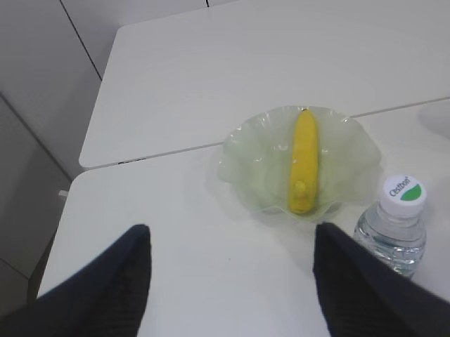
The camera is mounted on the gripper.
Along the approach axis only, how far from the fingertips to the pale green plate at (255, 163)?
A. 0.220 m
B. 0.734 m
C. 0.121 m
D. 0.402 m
D
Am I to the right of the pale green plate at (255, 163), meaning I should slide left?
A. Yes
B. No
B
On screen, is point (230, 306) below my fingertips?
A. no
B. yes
B
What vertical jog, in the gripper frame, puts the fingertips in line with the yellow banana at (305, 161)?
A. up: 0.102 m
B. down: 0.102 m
B
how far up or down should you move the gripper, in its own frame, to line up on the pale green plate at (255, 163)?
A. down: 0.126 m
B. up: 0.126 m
A
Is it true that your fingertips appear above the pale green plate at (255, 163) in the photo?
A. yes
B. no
B
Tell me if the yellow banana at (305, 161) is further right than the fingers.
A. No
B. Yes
B
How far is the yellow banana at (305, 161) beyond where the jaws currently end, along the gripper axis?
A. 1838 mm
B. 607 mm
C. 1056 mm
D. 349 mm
D
